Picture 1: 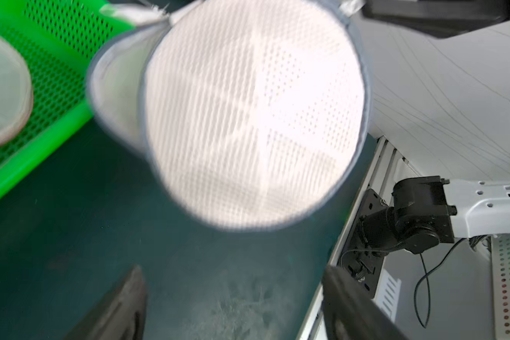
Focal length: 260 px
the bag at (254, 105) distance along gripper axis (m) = 0.072
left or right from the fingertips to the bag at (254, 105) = right
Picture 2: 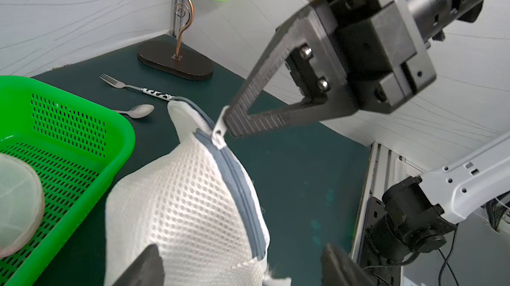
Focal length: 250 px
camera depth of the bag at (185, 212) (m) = 0.137
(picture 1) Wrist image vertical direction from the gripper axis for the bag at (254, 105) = up
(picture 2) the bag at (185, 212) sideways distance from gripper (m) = 0.032 to the left
